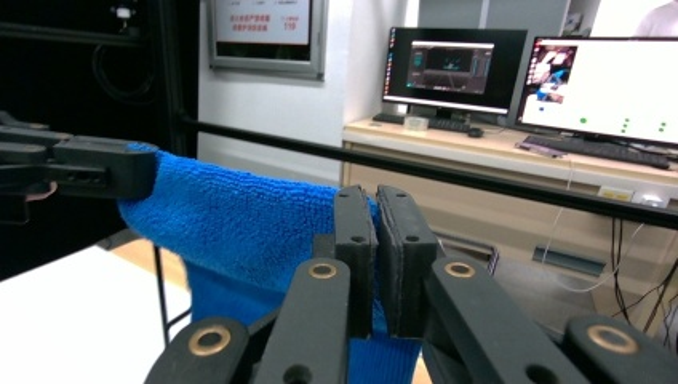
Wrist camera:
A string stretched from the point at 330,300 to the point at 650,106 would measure 1.65 meters.
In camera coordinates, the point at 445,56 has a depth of 1.61 meters.
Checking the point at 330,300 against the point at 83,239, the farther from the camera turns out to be the point at 83,239.
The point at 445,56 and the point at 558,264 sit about 1.01 meters from each other.
